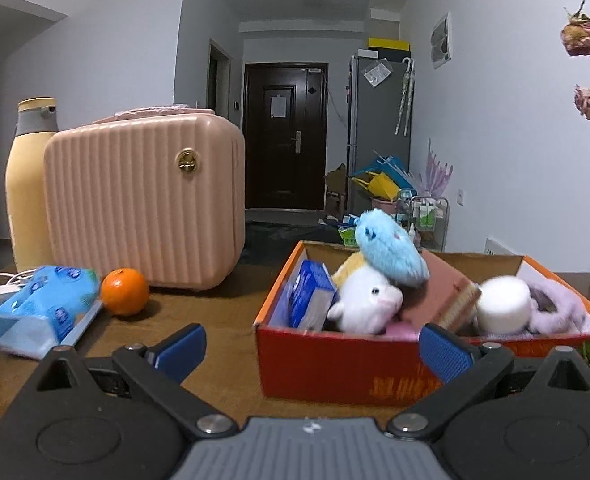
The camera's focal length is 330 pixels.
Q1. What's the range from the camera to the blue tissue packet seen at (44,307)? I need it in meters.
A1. Approx. 0.263 meters.

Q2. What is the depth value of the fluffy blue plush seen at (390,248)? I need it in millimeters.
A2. Approx. 284 millimeters.

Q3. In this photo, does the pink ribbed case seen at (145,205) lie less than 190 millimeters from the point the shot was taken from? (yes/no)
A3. No.

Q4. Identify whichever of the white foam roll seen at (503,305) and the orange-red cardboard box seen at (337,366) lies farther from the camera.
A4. The white foam roll.

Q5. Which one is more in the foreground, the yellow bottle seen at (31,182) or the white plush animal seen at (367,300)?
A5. The white plush animal.

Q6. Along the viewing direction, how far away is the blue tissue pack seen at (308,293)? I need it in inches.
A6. Approx. 11.5 inches.

